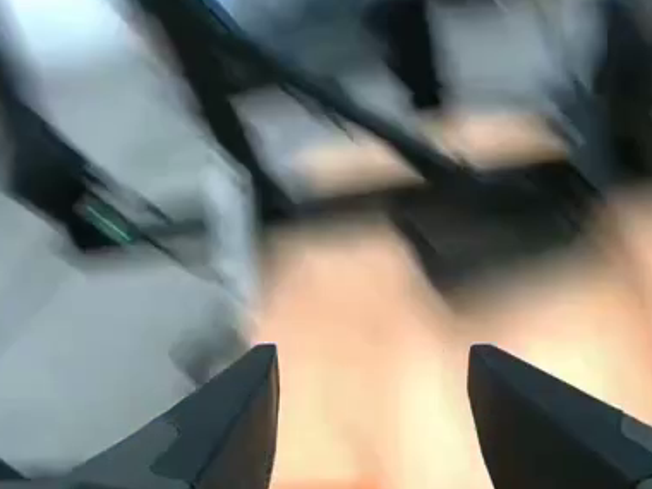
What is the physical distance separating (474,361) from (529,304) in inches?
14.40

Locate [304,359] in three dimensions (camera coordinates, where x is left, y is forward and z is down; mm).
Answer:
(18, 471, 98)

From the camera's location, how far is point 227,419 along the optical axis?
0.235 feet

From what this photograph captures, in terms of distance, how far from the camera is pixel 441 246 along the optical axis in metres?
0.527

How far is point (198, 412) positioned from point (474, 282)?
0.428 meters

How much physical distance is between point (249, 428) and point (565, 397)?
4.6 cm

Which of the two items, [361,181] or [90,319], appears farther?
[90,319]

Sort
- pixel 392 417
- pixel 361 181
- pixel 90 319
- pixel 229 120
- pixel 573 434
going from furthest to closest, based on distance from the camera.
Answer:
1. pixel 90 319
2. pixel 361 181
3. pixel 229 120
4. pixel 392 417
5. pixel 573 434

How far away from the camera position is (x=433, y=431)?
0.377 metres

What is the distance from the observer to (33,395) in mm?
1937

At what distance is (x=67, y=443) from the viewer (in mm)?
1687

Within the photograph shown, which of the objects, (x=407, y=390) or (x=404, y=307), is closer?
(x=407, y=390)

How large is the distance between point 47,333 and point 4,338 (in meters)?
0.226

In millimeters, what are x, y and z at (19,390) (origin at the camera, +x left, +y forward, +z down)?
(1101, 1981, 525)

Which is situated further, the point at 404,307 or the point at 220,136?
the point at 220,136

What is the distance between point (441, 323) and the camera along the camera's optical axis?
0.457 m

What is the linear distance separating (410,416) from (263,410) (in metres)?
0.330

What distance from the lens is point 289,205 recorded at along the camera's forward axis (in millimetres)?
618

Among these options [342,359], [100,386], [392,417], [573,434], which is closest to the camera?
[573,434]

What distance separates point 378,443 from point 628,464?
1.122ft

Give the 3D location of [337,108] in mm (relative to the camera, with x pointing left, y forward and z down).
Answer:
(-11, 569, -136)

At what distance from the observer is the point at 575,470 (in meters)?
0.069

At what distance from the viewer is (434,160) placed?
54.5cm
